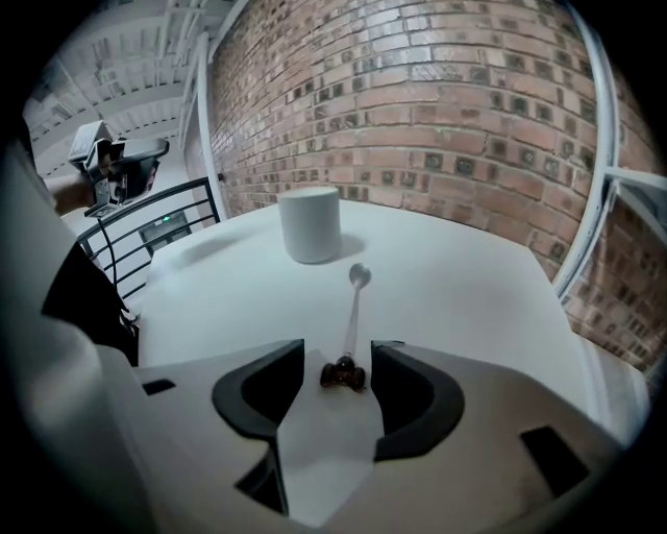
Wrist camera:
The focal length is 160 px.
(1) What's the camera's distance to the spot at pixel column 344, row 344?
A) 26 centimetres
B) 18 centimetres
C) 36 centimetres
D) 13 centimetres
Solution: D
(2) Next: the spot at pixel column 455, row 165 or the metal spoon at pixel column 354, row 312, which is closer to the camera?
A) the spot at pixel column 455, row 165
B) the metal spoon at pixel column 354, row 312
Solution: B
(3) What's the depth of the white cup at pixel column 310, row 223 in this frame?
A) 9 centimetres
B) 39 centimetres
C) 19 centimetres
D) 81 centimetres
Solution: C
(4) From the metal spoon at pixel column 354, row 312, how far is the white cup at pixel column 310, row 223?
A) 45 centimetres
B) 89 centimetres
C) 12 centimetres
D) 23 centimetres
Solution: C
(5) What's the distance to the spot at pixel column 257, row 197 from the camera position?
A) 445 centimetres
B) 107 centimetres
C) 52 centimetres
D) 218 centimetres
Solution: B
(6) Tell me the distance from the camera to the spot at pixel column 463, row 250.
A) 17 centimetres
B) 24 centimetres
Solution: B
(7) At what distance from the camera does the spot at pixel column 269, row 252 appear?
A) 14 centimetres
B) 27 centimetres
Solution: B
